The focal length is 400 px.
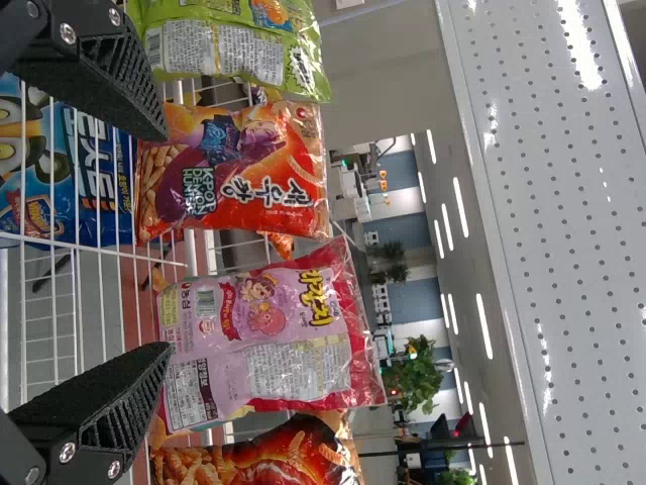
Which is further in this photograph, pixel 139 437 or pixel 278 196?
pixel 278 196

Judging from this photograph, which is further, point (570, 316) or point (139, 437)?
point (570, 316)

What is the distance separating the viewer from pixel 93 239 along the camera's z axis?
421 millimetres

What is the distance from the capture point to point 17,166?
15.49 inches

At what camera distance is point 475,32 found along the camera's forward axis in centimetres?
45.6

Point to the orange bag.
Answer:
(237,172)

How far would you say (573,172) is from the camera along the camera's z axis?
41.4 centimetres

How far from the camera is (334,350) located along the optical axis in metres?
0.386

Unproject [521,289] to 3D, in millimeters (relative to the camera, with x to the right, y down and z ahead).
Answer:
(198, 50, 404)

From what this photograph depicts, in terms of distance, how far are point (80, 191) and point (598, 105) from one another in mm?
552

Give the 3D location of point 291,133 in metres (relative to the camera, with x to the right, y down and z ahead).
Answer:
(-0.040, -0.117, 0.436)

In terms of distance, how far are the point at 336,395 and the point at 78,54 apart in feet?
1.160

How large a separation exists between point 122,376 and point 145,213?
0.978 ft

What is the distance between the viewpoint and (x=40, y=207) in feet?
1.302

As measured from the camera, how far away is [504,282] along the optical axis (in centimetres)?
40.6

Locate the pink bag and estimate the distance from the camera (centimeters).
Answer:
(267, 338), 37.0 centimeters

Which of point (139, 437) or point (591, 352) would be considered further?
point (591, 352)

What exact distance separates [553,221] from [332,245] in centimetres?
23.3

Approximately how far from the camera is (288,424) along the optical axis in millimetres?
400
